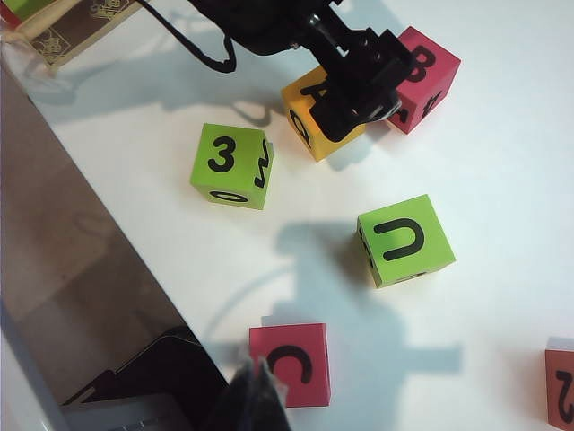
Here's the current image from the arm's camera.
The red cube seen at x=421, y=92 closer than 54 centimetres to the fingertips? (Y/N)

Y

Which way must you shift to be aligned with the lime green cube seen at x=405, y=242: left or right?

right

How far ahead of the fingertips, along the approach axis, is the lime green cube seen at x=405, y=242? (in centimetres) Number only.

17.0

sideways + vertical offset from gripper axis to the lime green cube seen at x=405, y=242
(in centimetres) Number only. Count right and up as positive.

(8.4, -8.3)

